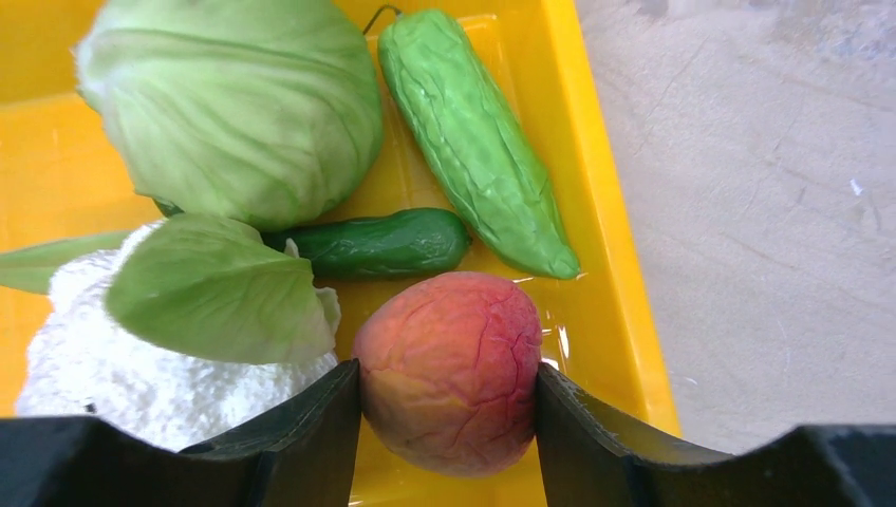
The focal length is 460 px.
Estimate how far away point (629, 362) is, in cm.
15.1
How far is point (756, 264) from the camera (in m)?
0.214
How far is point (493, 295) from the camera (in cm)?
12.7
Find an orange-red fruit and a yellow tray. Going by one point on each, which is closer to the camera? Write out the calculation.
Orange-red fruit: at (448, 354), depth: about 11.5 cm
Yellow tray: at (611, 265), depth: about 15.4 cm
Depths: 11.5 < 15.4
Closer: orange-red fruit
